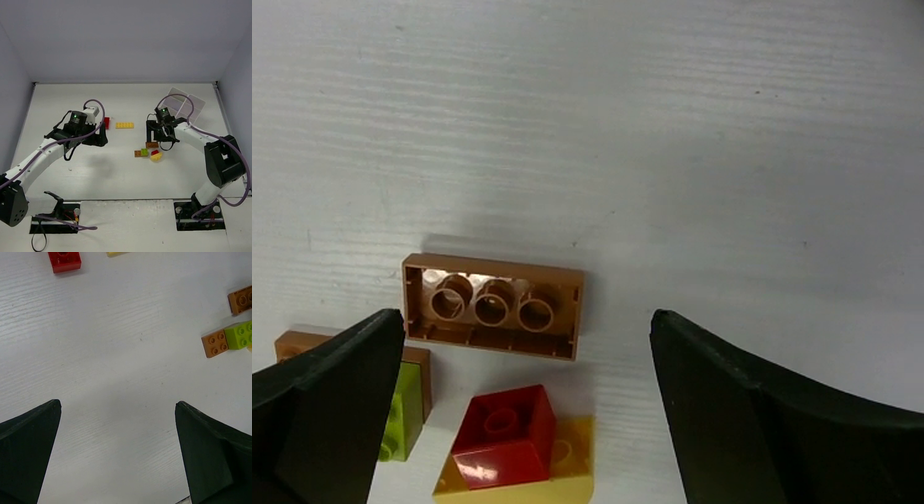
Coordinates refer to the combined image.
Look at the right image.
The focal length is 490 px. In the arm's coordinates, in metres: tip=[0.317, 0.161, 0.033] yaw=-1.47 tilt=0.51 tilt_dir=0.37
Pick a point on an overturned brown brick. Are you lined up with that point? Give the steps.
Overturned brown brick: at (494, 306)
Where the gripper would land: (533, 293)
Gap right in the picture: about -0.016 m
Gap up in the picture: about -0.009 m
Picture right, in the arm's axes = (cos(yaw), sin(yaw)) = (cos(-1.47), sin(-1.47)) = (0.101, -0.995)
Picture up, in the arm's axes = (-sin(yaw), cos(yaw)) = (0.995, 0.101)
Move = gap right * picture right + gap up * picture up = -0.016 * (0.101, -0.995) + (-0.009) * (0.995, 0.101) = (-0.011, 0.015) m
New position = tip + move = (0.317, 0.161) + (-0.011, 0.015) = (0.306, 0.176) m
Length of the move = sqrt((-0.011)^2 + 0.015^2) = 0.019 m
Lined up (within 0.02 m)? 0.019 < 0.02, so yes
